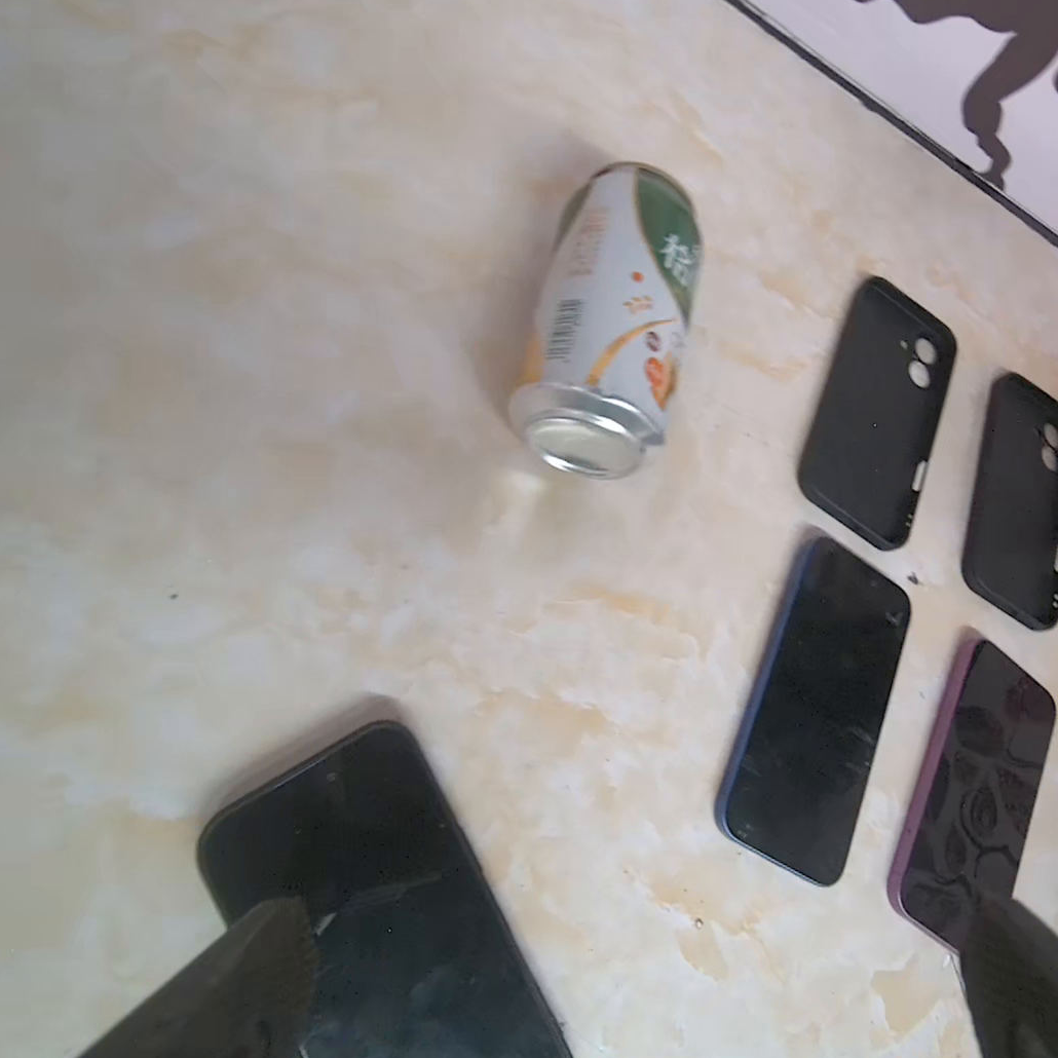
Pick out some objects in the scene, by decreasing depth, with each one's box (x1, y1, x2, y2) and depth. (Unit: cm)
smartphone: [798, 277, 956, 550]; 38.3 cm
smartphone: [887, 639, 1056, 952]; 35.4 cm
smartphone: [717, 537, 909, 886]; 31.6 cm
white beverage can: [509, 163, 703, 478]; 25.3 cm

